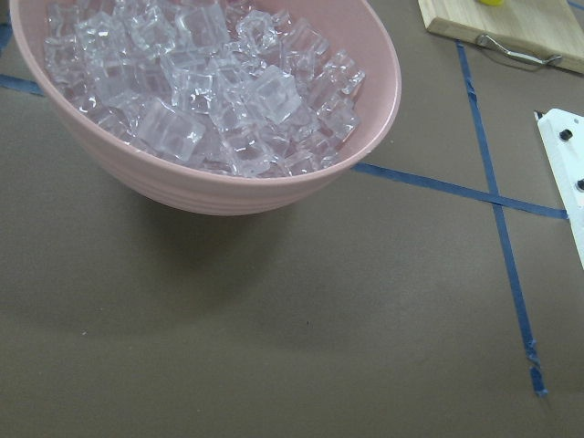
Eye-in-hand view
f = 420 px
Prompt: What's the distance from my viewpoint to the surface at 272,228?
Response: 11.4 in

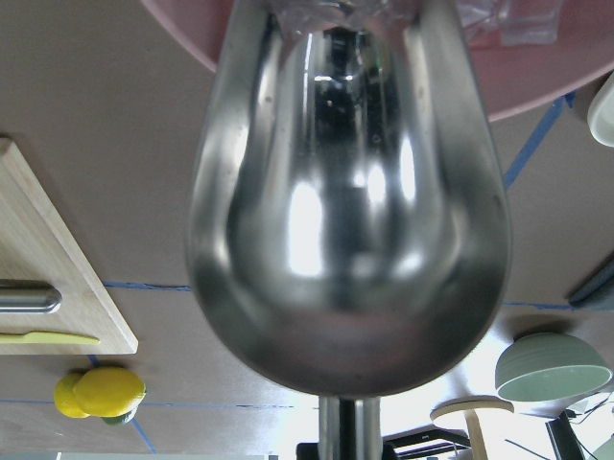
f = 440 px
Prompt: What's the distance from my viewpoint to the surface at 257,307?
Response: 3.3 in

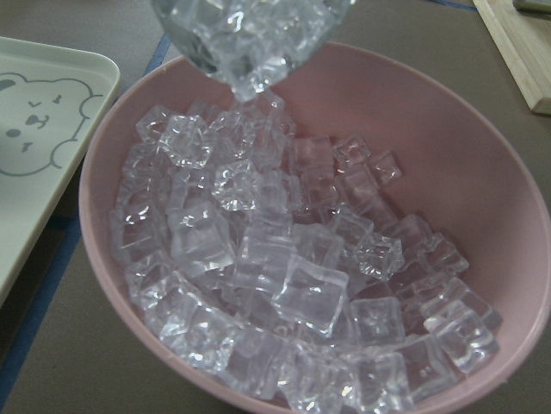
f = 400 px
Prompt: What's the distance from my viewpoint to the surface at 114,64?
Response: 12.7 in

